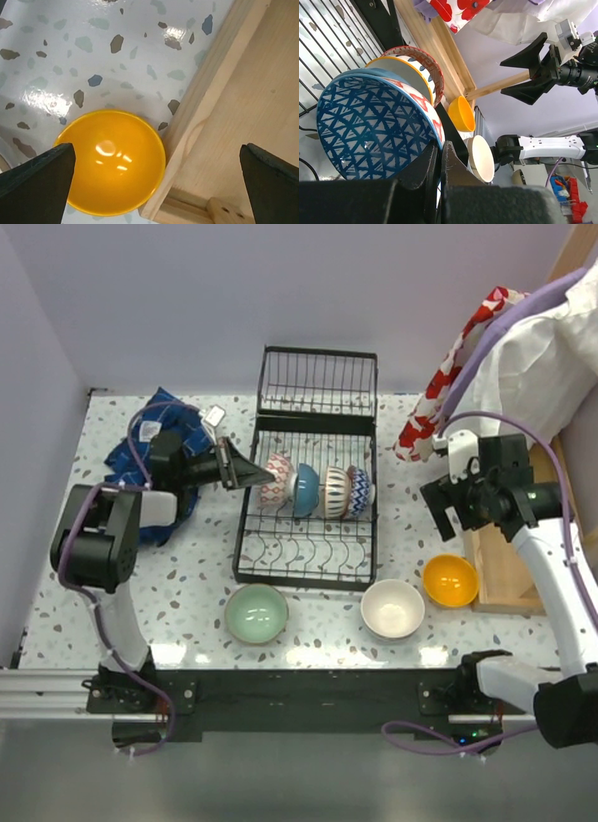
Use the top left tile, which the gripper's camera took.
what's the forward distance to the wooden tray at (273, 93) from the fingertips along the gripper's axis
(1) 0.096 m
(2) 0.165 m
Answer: (2)
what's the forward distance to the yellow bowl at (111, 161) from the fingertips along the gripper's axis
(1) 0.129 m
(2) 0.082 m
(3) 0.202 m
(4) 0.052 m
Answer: (2)
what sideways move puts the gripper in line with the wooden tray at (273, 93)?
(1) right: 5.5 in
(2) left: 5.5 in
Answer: (1)
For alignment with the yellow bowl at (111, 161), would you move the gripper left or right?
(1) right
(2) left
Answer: (2)
